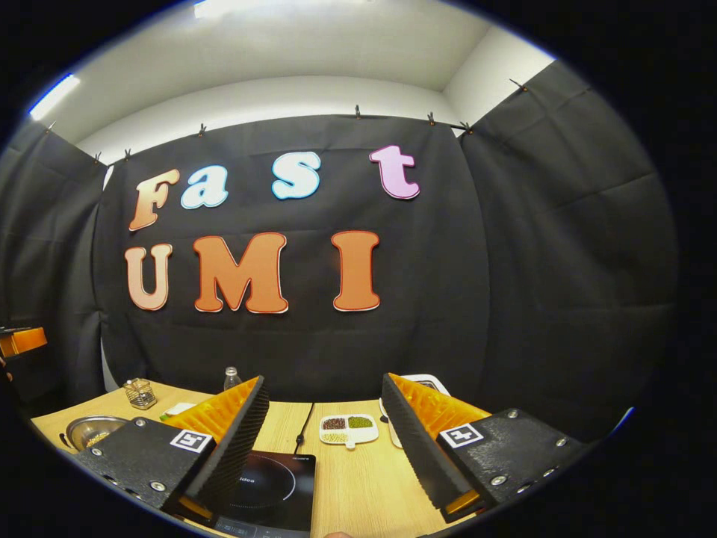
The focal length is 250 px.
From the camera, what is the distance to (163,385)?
0.638 meters

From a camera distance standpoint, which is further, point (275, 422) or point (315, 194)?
point (315, 194)

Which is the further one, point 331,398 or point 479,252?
point 479,252

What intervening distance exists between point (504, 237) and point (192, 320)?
1256mm

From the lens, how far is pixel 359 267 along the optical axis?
0.828 m

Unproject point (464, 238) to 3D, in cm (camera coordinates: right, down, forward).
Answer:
(42.1, -13.5, 87.3)

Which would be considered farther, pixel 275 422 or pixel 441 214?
pixel 441 214

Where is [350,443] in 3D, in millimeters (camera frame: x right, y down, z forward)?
(4, 494, 448)

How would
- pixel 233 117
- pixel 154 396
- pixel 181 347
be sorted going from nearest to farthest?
pixel 154 396 → pixel 181 347 → pixel 233 117

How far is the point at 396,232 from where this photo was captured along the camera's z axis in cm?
85.3

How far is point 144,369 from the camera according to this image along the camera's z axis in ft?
2.289

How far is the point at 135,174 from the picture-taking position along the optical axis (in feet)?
2.438

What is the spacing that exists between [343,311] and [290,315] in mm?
187

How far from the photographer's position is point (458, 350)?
83.4 centimetres

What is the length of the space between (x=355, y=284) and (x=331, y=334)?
21.5cm

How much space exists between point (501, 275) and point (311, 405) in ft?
2.841

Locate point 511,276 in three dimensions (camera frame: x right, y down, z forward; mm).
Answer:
(577, 25, 761)

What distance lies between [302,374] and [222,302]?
42.4 cm

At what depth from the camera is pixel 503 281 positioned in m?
0.792

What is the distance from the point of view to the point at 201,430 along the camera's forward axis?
63 mm

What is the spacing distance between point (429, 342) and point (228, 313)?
0.751m

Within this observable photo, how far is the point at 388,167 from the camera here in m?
0.879

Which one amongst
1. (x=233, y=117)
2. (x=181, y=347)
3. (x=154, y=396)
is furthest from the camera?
(x=233, y=117)
